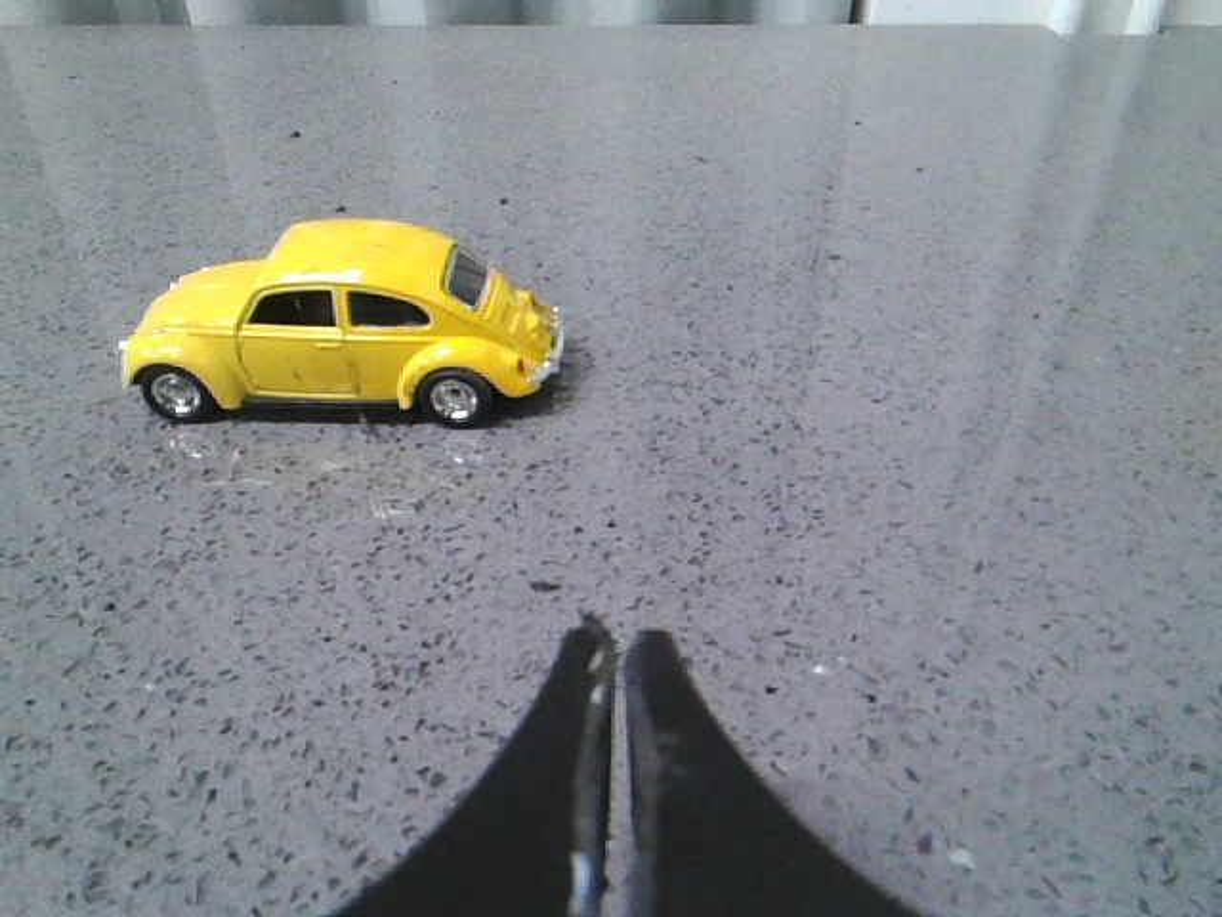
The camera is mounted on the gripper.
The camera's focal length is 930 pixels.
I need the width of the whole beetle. 48 mm
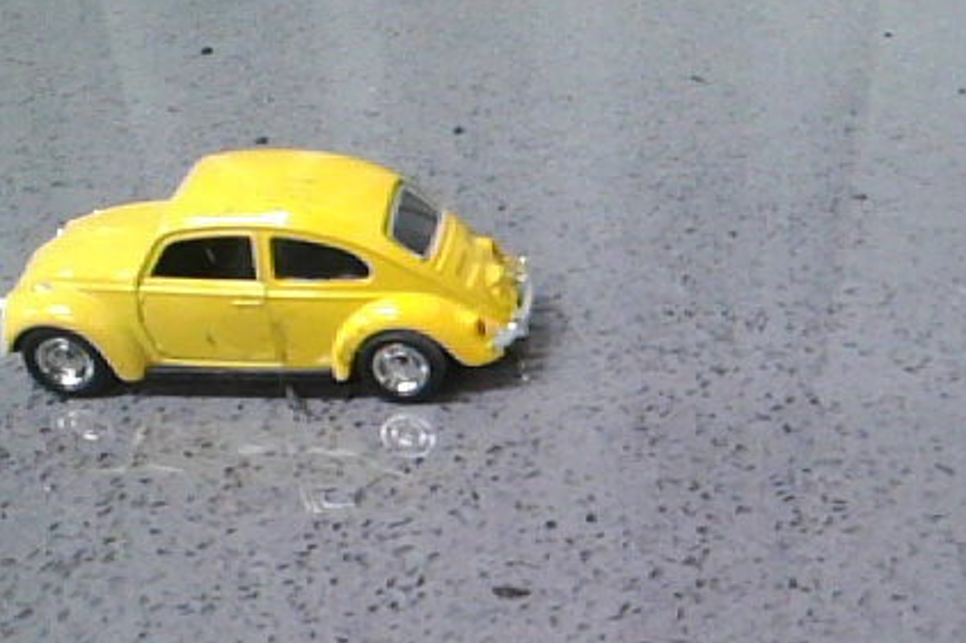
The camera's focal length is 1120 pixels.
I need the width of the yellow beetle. 49 mm
